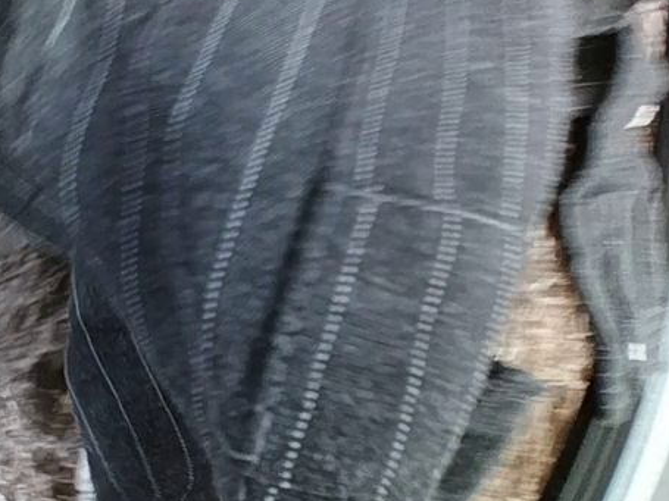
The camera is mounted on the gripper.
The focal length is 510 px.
viewer distance to the surface at (660, 210): 317 mm
the surface at (62, 391) or the surface at (544, 310) nearer camera: The surface at (62, 391)
the surface at (8, 438) depth: 135 mm
estimated depth of the surface at (532, 332): 246 mm
distance camera to the surface at (593, 216): 261 mm
distance from camera to the surface at (30, 417): 140 mm
